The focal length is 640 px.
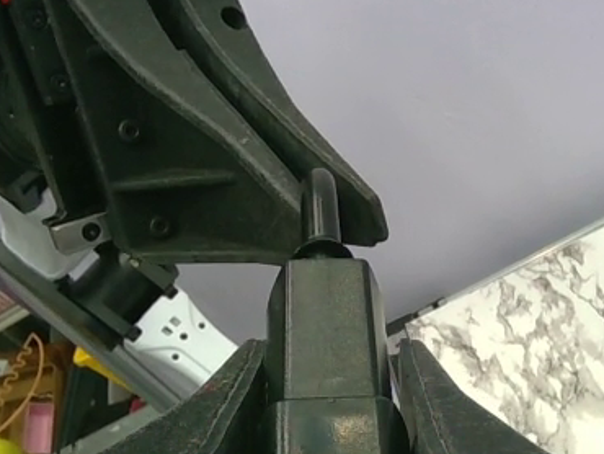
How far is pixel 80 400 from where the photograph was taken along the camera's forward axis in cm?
211.4

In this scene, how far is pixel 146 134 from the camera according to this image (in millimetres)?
196

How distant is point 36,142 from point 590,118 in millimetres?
679

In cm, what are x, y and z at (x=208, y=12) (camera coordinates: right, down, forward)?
(-2.6, -6.1, 19.0)

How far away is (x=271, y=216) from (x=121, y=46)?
6.0cm

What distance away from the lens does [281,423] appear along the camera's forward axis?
103 millimetres

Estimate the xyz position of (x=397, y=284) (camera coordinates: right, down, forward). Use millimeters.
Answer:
(127, 77, 838)

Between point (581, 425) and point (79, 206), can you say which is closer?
point (79, 206)

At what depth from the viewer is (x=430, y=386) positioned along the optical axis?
10.6 centimetres

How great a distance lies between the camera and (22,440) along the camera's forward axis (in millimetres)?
2010

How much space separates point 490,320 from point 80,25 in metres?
0.652

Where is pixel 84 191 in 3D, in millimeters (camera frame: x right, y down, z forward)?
(-70, -11, 215)

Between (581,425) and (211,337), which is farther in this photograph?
(581,425)

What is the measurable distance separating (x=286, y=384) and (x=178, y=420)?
0.019m

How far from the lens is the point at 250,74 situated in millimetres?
183

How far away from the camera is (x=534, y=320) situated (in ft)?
2.335

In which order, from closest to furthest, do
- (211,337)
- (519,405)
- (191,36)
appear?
1. (191,36)
2. (211,337)
3. (519,405)

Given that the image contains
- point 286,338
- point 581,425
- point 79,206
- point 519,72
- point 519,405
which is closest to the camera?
point 286,338

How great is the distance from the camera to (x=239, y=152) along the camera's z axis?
0.168 meters

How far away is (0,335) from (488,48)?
2.245m

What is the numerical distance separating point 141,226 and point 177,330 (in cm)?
35.8

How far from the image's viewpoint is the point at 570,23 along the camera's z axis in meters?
0.669

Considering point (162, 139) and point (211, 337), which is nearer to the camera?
point (162, 139)
